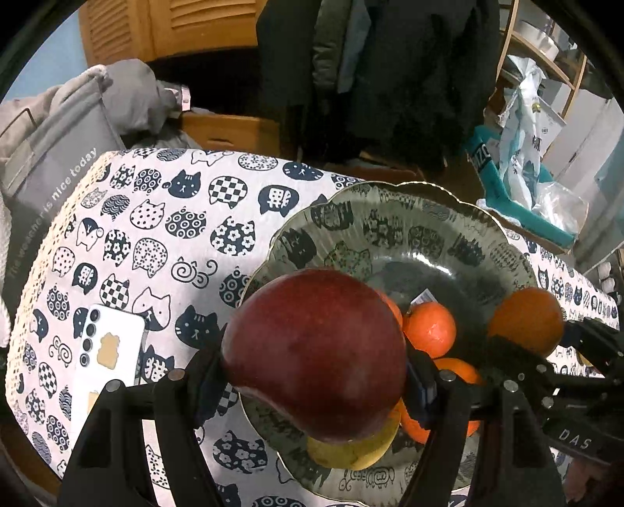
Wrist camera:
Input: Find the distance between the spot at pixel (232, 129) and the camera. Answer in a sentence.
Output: The depth is 57.2 centimeters.
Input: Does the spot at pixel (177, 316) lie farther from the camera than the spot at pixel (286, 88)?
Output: No.
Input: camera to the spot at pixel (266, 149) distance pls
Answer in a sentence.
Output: I'd estimate 60.7 centimeters.
